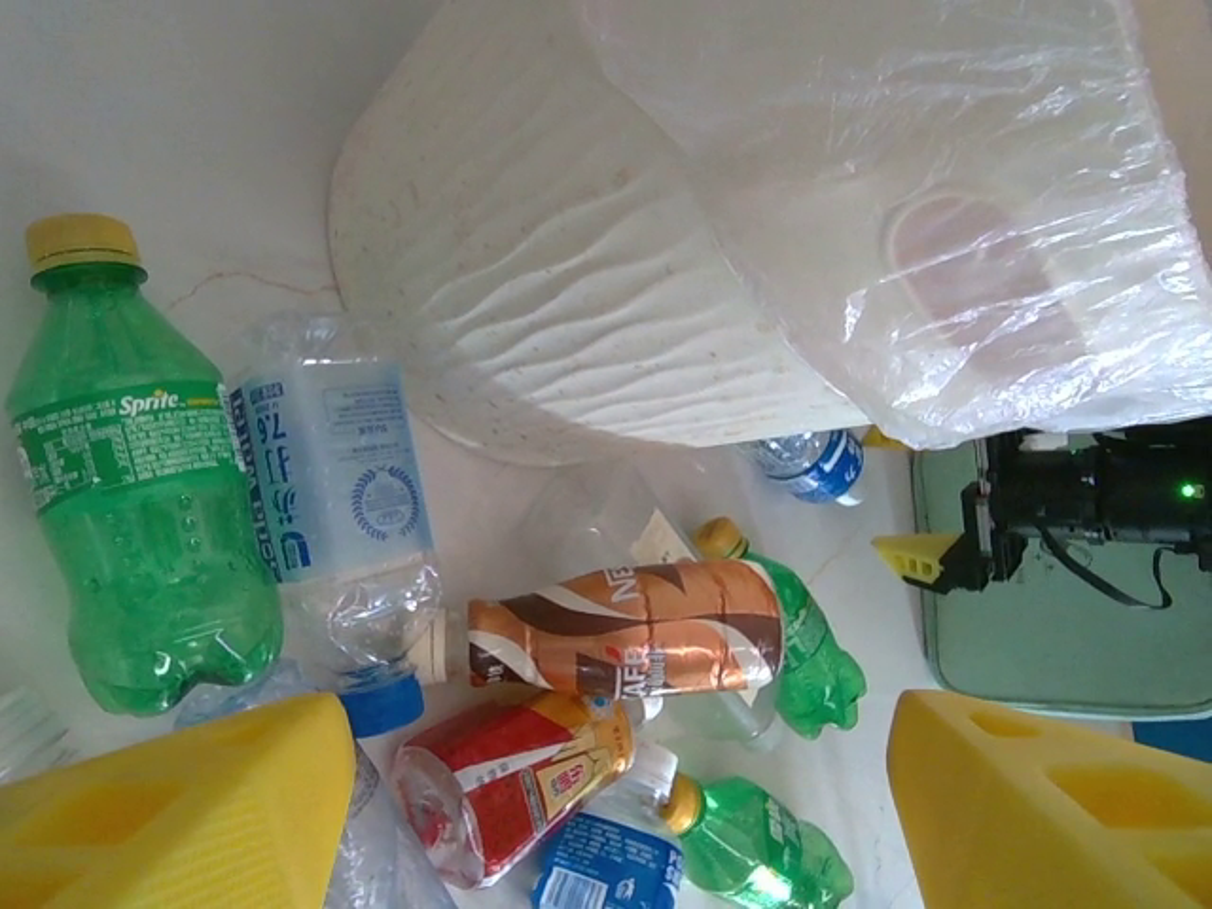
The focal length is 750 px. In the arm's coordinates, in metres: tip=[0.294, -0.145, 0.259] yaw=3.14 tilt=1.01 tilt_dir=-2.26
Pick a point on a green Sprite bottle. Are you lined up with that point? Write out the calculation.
Green Sprite bottle: at (122, 512)
Spot straight below the gripper: (176, 691)
Error right in the image ≈ -0.023 m
Error up in the image ≈ 0.053 m
Image right, in the arm's axes = (cos(yaw), sin(yaw)) = (cos(3.14), sin(3.14)) = (-1.000, 0.002)
Image up, in the arm's axes = (-sin(yaw), cos(yaw)) = (-0.002, -1.000)
Move = error right · image right + error up · image up = -0.023 · (-1.000, 0.002) + 0.053 · (-0.002, -1.000) = (0.023, -0.053) m
Target = tip + move = (0.294, -0.145) + (0.023, -0.053) = (0.317, -0.198) m
Length of the move = √(0.023² + (-0.053)²) = 0.058 m
Lined up (within 0.02 m)? 0.058 ≥ 0.02, so no
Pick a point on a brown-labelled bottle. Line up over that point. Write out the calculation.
Brown-labelled bottle: at (625, 625)
Spot straight below the gripper: (176, 691)
Error right in the image ≈ 0.160 m
Error up in the image ≈ 0.022 m
Image right, in the arm's axes = (cos(yaw), sin(yaw)) = (cos(3.14), sin(3.14)) = (-1.000, 0.002)
Image up, in the arm's axes = (-sin(yaw), cos(yaw)) = (-0.002, -1.000)
Move = error right · image right + error up · image up = 0.160 · (-1.000, 0.002) + 0.022 · (-0.002, -1.000) = (-0.160, -0.022) m
Target = tip + move = (0.294, -0.145) + (-0.160, -0.022) = (0.134, -0.167) m
Length of the move = √((-0.160)² + (-0.022)²) = 0.162 m
Lined up already (within 0.02 m)? 0.162 ≥ 0.02, so no
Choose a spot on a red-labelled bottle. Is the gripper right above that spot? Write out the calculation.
Red-labelled bottle: at (502, 777)
Spot straight below the gripper: (176, 691)
Error right in the image ≈ 0.121 m
Error up in the image ≈ -0.036 m
Image right, in the arm's axes = (cos(yaw), sin(yaw)) = (cos(3.14), sin(3.14)) = (-1.000, 0.002)
Image up, in the arm's axes = (-sin(yaw), cos(yaw)) = (-0.002, -1.000)
Move = error right · image right + error up · image up = 0.121 · (-1.000, 0.002) + (-0.036) · (-0.002, -1.000) = (-0.121, 0.036) m
Target = tip + move = (0.294, -0.145) + (-0.121, 0.036) = (0.173, -0.109) m
Length of the move = √((-0.121)² + 0.036²) = 0.126 m
Lined up (within 0.02 m)? 0.126 ≥ 0.02, so no
